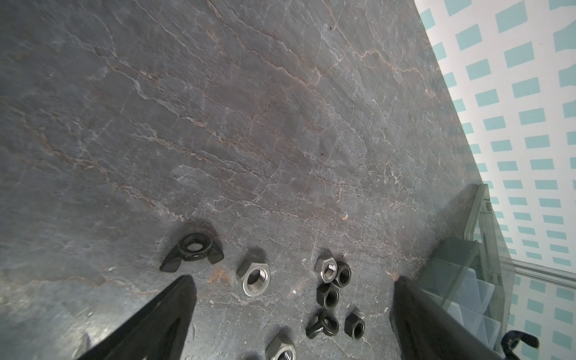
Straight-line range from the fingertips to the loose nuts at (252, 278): 3.2 inches.
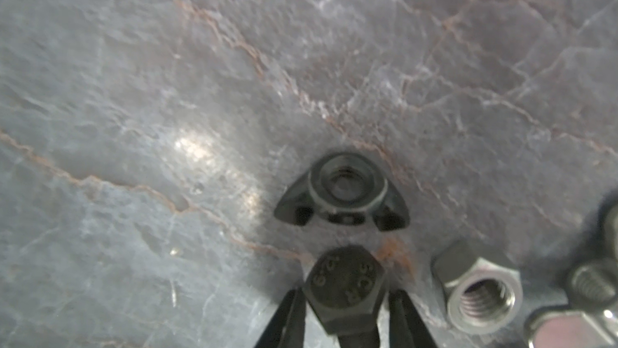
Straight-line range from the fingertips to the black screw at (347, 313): 0.7 inches.
